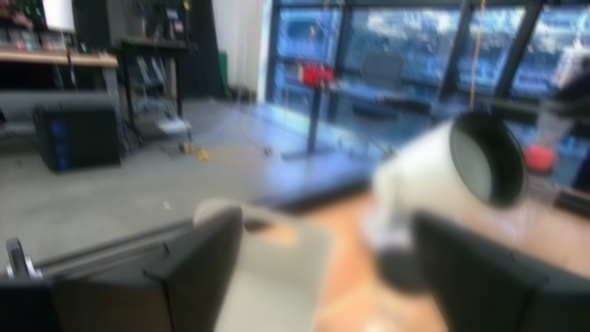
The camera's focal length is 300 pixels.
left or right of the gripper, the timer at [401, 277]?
right
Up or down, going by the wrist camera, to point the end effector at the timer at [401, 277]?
down
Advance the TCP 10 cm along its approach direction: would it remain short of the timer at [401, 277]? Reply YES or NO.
NO
